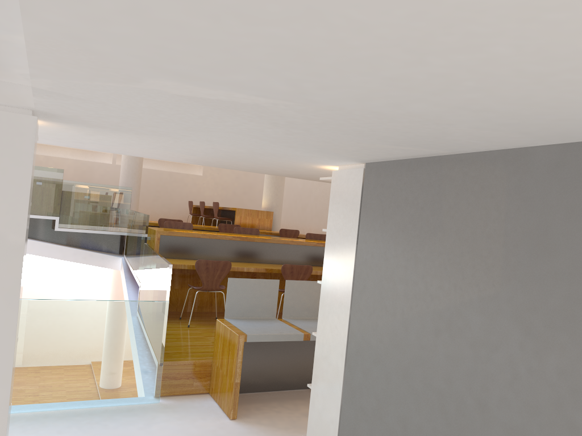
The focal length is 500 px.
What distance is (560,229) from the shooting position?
1.72m

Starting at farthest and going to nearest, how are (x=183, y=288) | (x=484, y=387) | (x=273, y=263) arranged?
(x=273, y=263) > (x=183, y=288) > (x=484, y=387)

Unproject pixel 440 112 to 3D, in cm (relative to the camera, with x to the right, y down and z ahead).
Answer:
(43, -31, 146)

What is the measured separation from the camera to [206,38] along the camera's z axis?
103cm

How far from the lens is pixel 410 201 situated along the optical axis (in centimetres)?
244

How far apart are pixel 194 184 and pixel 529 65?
39.9 feet

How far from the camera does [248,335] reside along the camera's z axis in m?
3.62

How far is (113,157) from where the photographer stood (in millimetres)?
11920

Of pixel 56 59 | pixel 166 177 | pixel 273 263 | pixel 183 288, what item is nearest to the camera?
pixel 56 59

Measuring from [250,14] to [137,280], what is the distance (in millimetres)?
5444

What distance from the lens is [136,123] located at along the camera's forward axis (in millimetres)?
2214

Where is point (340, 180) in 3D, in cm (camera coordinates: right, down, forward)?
(30, -23, 305)

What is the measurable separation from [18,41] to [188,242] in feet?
14.8

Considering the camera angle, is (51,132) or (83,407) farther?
(83,407)

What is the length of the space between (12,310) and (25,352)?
1.50 meters

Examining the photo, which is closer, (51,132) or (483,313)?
(483,313)

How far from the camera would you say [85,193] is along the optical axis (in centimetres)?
823

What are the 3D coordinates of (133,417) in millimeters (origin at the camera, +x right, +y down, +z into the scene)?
(-1089, 1379, 3479)

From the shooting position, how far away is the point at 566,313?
1.67 meters

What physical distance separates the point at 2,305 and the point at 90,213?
6.57 metres

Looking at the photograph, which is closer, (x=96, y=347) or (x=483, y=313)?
(x=483, y=313)

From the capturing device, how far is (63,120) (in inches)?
91.3

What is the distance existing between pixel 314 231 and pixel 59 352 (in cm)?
877
